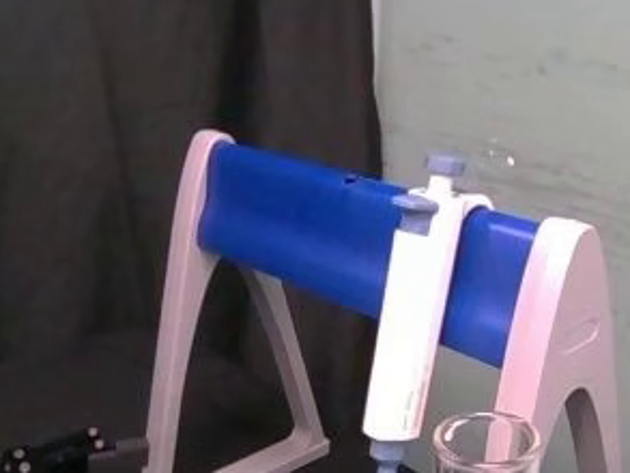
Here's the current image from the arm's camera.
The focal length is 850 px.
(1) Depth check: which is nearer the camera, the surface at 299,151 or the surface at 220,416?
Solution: surface at 220,416
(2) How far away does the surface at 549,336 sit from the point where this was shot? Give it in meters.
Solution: 0.356
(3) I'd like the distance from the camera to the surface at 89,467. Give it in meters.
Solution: 0.490
